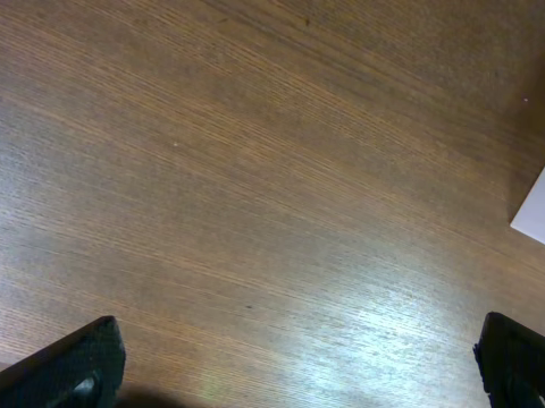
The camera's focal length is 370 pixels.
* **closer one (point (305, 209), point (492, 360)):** point (492, 360)
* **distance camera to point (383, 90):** 267 millimeters
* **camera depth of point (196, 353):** 315 millimeters
